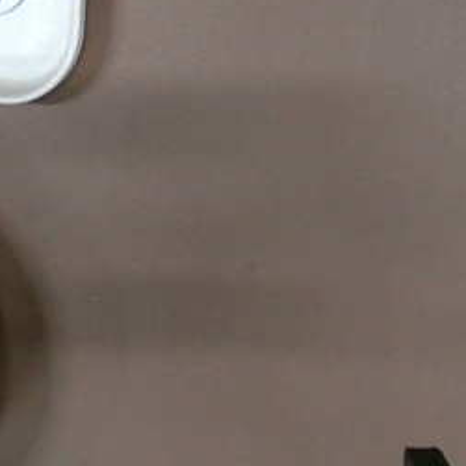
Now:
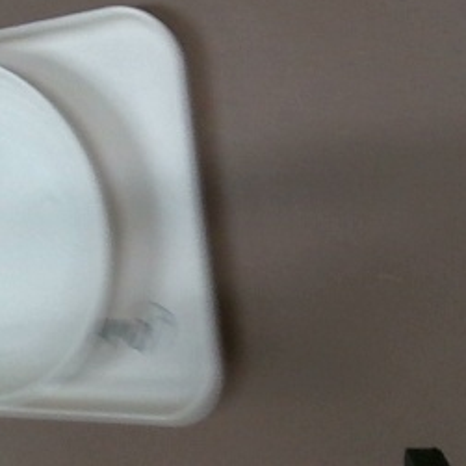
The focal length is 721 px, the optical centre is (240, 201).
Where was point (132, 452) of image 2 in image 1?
out of view
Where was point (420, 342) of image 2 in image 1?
[326, 29]
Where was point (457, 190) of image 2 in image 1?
out of view
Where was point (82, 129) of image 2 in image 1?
out of view
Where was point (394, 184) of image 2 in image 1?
out of view
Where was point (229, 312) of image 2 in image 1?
out of view
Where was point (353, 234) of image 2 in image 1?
out of view
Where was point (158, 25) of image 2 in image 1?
out of view
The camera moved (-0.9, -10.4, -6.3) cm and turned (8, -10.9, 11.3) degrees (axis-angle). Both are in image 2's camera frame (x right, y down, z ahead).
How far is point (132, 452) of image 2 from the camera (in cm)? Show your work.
In image 1: out of view, so can't triangulate
Estimated depth ≈ 40.8 cm
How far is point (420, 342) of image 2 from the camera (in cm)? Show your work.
In image 1: (326, 29)
Lens distortion: small
Corrected for the turn = (326, 29) rotated by (-8, 10.9, -11.3) degrees = (439, 101)
Shift in y = 101 − 342 = -241 px
Pixels from centre = 101 − 201 = -100 px
Depth = (focal length × move down − pixels from centre × move ahead) ÷ shift = (721 × (-10.4) − (-100) × (-6.3)) ÷ (-241) = (-7498.4 − 630) ÷ (-241) = -8128.4 ÷ (-241) = 33.7 cm
